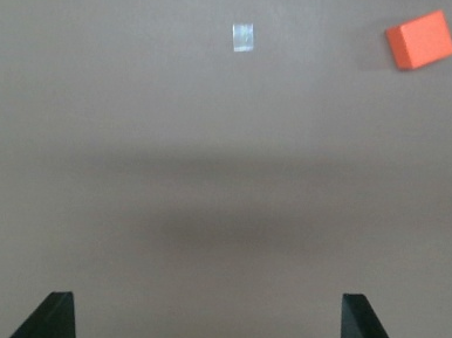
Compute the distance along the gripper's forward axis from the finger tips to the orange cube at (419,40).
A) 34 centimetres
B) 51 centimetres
A)
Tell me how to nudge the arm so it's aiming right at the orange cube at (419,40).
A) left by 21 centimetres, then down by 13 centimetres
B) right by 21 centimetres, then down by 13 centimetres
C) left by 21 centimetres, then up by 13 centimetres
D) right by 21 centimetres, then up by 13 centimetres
D)
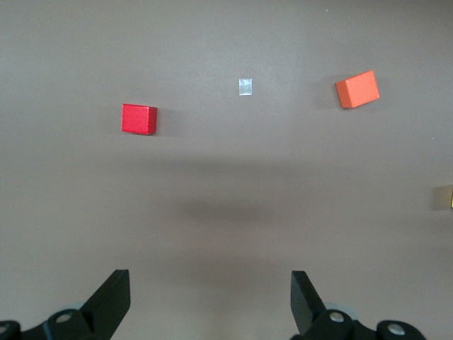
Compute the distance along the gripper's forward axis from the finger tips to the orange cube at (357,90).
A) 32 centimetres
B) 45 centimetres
A)
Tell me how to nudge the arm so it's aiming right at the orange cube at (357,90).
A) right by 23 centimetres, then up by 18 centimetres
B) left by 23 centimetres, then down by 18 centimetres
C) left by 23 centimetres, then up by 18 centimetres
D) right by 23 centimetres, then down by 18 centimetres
A)
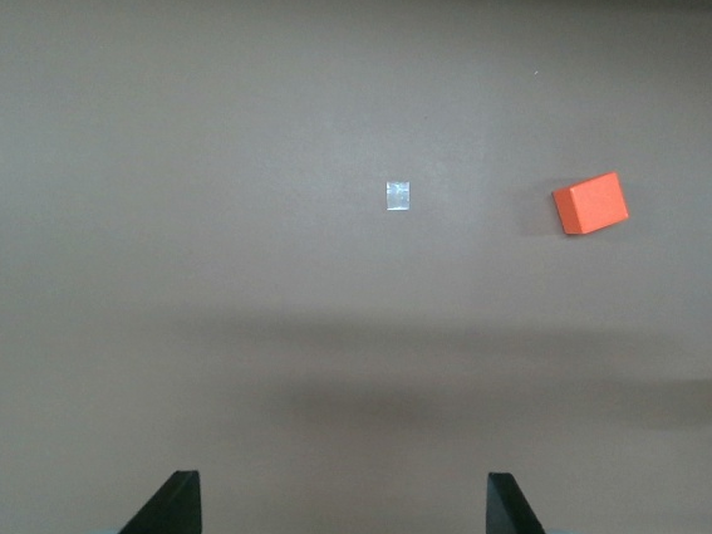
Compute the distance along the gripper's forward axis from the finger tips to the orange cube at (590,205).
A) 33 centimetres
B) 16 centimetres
A)
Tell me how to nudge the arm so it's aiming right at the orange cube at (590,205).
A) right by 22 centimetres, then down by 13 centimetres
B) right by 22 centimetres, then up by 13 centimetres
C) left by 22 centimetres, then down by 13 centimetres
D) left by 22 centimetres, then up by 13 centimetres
B)
